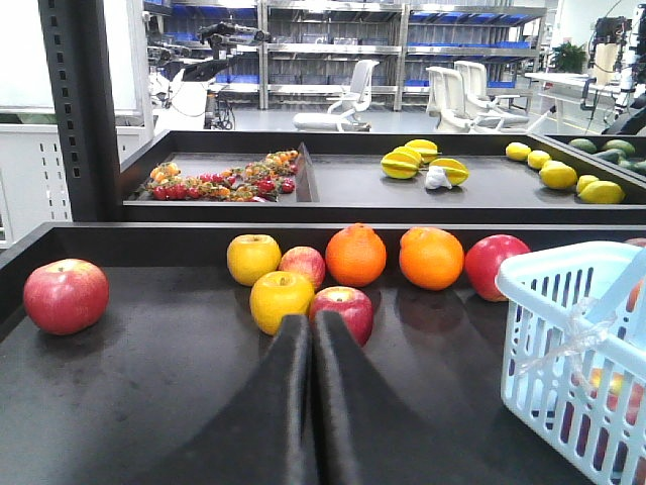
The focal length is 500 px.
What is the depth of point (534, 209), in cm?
93.7
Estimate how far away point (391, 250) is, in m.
0.823
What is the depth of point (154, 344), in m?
0.618
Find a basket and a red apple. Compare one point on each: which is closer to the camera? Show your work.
Basket: at (579, 399), depth: about 41.9 cm
Red apple: at (66, 292), depth: about 59.2 cm
Comparison: 41.9 < 59.2
Answer: basket
